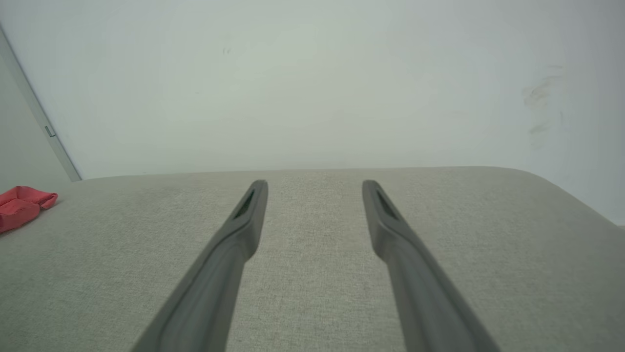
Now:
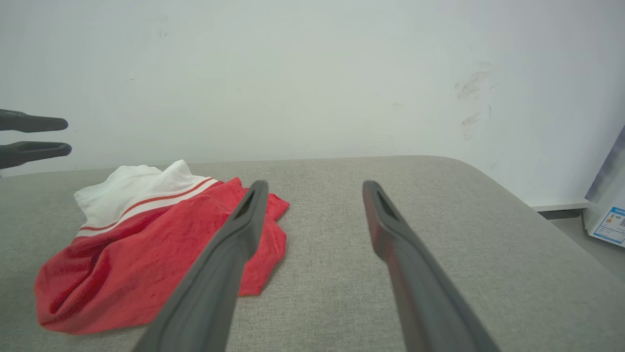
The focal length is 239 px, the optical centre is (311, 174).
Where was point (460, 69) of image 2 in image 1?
[527, 73]
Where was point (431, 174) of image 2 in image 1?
[501, 187]
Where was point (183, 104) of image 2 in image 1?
[241, 115]
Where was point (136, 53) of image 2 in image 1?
[202, 69]
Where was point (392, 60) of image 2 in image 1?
[451, 66]
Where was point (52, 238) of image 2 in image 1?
[134, 237]
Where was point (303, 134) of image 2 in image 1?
[354, 143]
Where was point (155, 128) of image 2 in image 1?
[215, 137]
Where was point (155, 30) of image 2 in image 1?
[219, 47]
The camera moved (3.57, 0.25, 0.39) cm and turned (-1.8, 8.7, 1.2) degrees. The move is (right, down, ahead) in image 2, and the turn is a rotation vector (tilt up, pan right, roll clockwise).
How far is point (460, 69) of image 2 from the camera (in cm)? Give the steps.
Same point in image 1: (527, 73)
Lens distortion: too large to triangulate
Depth by eye ≈ 56.7 cm
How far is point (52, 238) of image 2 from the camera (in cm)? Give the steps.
Same point in image 1: (134, 237)
Lens distortion: too large to triangulate
Depth by eye ≈ 28.6 cm
